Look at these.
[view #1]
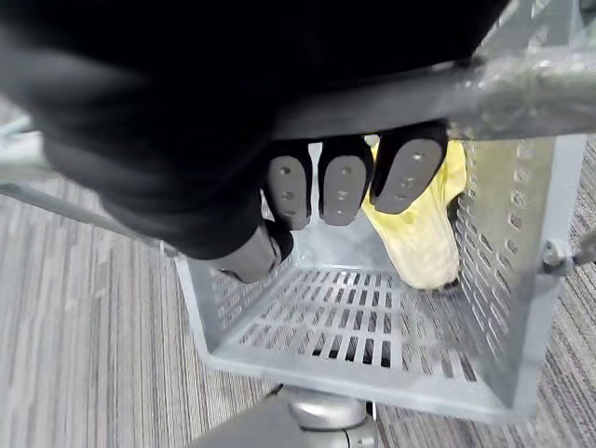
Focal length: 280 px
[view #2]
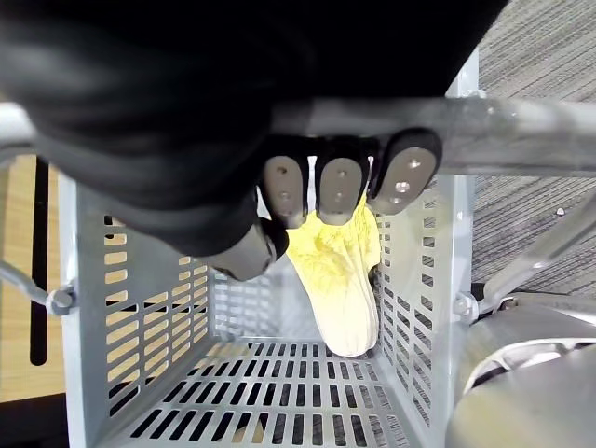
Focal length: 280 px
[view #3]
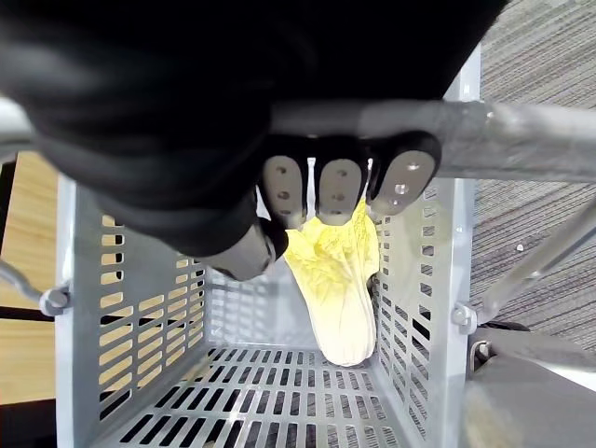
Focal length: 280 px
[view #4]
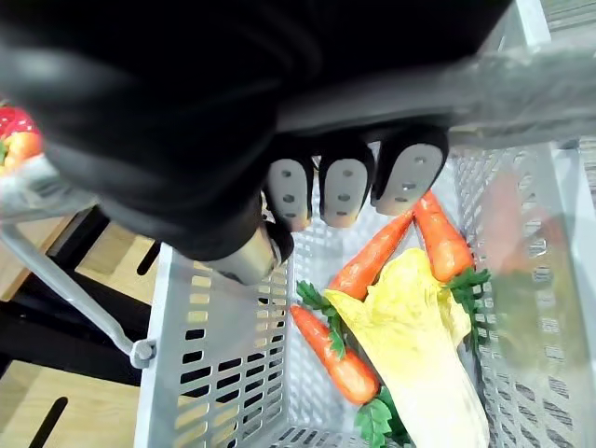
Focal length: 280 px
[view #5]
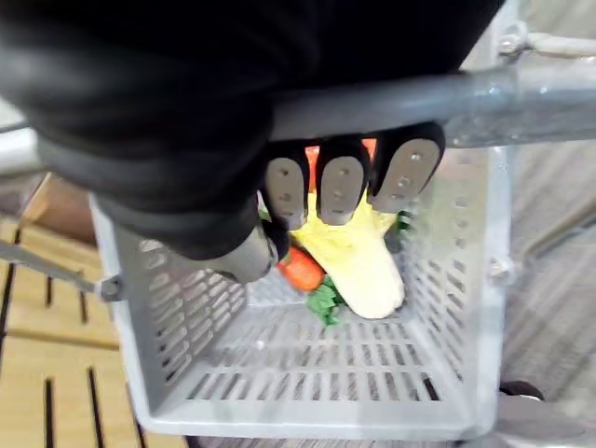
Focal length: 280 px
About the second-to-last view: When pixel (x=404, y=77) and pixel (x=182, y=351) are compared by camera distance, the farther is pixel (x=182, y=351).
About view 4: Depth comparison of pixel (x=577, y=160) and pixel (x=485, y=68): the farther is pixel (x=577, y=160).
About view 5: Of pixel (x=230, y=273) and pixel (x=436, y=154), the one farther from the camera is pixel (x=230, y=273).
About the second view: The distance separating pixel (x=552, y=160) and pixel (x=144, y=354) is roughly 28.2 centimeters.
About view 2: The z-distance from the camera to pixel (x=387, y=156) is 7.0 centimeters.
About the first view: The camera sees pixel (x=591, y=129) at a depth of 6.1 centimeters.
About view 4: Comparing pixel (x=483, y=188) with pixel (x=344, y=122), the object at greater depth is pixel (x=483, y=188).
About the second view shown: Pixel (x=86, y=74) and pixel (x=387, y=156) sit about 6.4 centimeters from each other.
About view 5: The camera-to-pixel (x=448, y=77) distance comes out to 6.3 centimeters.
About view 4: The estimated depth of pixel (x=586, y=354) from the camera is 9.6 centimeters.
